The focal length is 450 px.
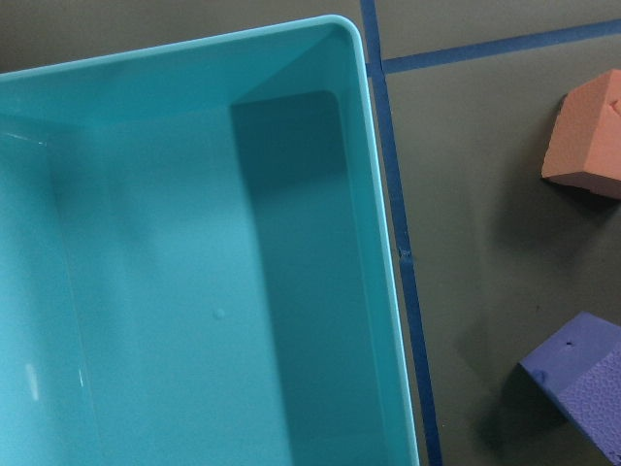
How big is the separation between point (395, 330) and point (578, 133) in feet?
0.58

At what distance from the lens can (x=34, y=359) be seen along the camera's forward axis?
0.31 metres

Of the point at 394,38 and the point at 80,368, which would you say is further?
the point at 80,368

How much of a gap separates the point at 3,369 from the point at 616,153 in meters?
0.40

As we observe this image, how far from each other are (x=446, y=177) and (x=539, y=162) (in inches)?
2.61

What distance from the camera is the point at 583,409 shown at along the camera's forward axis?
0.28 metres

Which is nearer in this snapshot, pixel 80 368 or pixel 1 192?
pixel 1 192

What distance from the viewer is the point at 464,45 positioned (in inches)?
12.56

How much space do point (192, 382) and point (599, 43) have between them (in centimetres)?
38.5

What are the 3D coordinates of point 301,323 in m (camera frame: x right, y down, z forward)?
(-0.007, 0.067, 0.339)

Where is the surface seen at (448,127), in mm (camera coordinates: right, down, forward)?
(99, -77, 324)

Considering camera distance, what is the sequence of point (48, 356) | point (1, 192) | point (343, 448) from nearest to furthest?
point (1, 192) → point (48, 356) → point (343, 448)

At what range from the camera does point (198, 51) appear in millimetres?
230

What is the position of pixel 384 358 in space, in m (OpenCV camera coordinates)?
(0.048, 0.080, 0.291)

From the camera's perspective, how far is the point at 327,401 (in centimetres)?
34.3

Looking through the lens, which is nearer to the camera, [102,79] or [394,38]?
[102,79]

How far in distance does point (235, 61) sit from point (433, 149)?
15.4cm

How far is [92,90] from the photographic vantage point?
0.26 meters

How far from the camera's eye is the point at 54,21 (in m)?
0.34

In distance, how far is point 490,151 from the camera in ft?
1.06

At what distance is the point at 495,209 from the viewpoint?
1.071ft

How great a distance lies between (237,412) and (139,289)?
0.395 ft

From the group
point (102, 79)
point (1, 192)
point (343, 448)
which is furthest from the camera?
point (343, 448)
